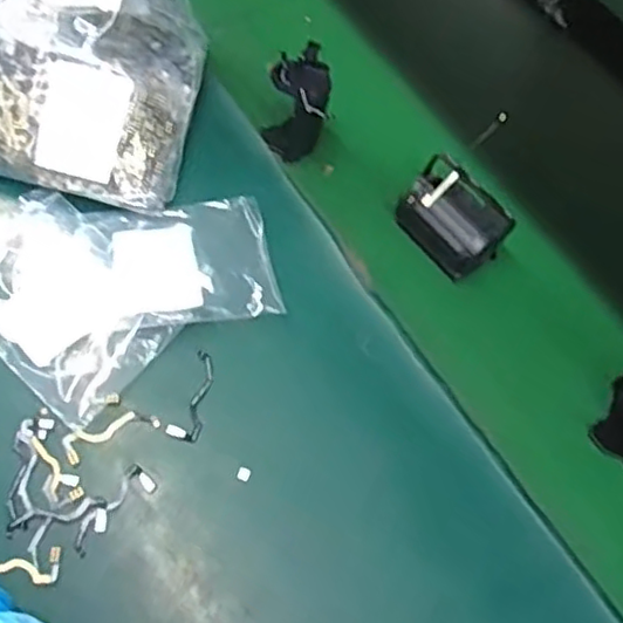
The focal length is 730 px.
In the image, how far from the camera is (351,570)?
40.3 cm

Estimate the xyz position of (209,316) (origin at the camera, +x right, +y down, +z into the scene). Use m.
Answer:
(-0.063, 0.002, 0.437)

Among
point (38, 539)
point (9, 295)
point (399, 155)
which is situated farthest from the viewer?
point (399, 155)

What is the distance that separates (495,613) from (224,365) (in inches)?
7.71

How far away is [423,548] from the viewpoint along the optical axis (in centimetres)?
40.7

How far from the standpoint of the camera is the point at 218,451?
0.418m

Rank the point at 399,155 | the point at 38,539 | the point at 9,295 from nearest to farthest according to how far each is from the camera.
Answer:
the point at 38,539, the point at 9,295, the point at 399,155

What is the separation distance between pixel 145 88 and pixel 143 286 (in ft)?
0.439

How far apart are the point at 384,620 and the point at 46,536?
7.17 inches

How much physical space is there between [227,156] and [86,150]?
100 millimetres

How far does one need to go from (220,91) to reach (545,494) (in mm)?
351

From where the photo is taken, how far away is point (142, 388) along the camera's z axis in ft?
1.407

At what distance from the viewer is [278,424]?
1.402ft

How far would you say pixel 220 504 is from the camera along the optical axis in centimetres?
40.8

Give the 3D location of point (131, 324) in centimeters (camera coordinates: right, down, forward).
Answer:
(-10.9, 0.7, 43.5)

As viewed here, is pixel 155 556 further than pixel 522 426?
No

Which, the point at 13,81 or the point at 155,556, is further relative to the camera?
the point at 13,81

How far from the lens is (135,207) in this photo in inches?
18.63

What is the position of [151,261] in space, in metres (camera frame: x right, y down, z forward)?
(-0.103, -0.033, 0.460)

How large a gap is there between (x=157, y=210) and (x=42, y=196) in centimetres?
7.6

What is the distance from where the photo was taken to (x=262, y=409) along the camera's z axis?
430 mm

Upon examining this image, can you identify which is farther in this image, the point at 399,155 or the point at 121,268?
the point at 399,155

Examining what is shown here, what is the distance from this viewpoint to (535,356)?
0.478 metres
